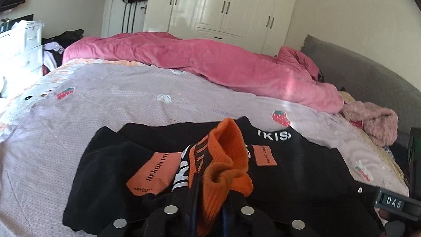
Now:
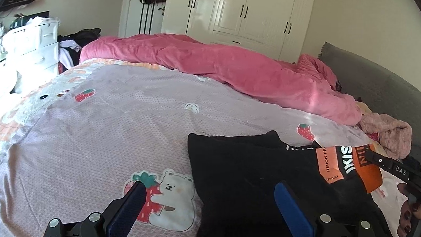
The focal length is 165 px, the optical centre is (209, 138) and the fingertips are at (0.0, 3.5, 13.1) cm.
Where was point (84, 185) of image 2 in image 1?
[61, 172]
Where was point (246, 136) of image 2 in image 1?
[215, 122]
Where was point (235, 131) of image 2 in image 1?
[205, 118]
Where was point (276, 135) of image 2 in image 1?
[247, 121]
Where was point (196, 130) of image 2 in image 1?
[166, 118]
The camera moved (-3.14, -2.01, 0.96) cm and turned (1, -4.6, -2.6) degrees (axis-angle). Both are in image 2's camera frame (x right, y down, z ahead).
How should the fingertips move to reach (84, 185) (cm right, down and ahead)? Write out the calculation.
Match in image 1: (61, 172)
Lens distortion: too large to triangulate
Depth ≈ 15.8 cm
Right of the camera ≈ -15.9 cm
Down from the camera ≈ 5.9 cm
From the fingertips = (right, down, depth) − fingertips = (-15.9, 5.9, 15.8) − (0.0, 3.5, 13.1) = (-15.9, 2.4, 2.7) cm
Is that point where the fingertips would close? no
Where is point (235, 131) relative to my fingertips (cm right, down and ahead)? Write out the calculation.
Match in image 1: (205, 118)
Lens distortion: small
Corrected for the turn = (205, 118) rotated by (-1, 4.6, 2.6) degrees = (219, 121)
Parallax in x = 219 − 235 = -16 px
Pixels from centre = 219 − 209 = 10 px
Depth = (focal length × move right − pixels from centre × move ahead) ÷ parallax = (165 × (-3.14) − 10 × 0.96) ÷ (-16) = (-518.1 − 9.6) ÷ (-16) = -527.7 ÷ (-16) = 33.0 cm
Right of the camera = (x − centre x) × depth ÷ focal length = (235 − 209) × 33.0 ÷ 165 = 5.2 cm
Down from the camera = (y − centre y) × depth ÷ focal length = (131 − 138) × 33.0 ÷ 165 = -1.4 cm
From the fingertips = (right, down, depth) − fingertips = (5.2, -1.4, 33.0) − (0.0, 3.5, 13.1) = (5.2, -4.9, 19.9) cm
Is that point where the fingertips would close? no
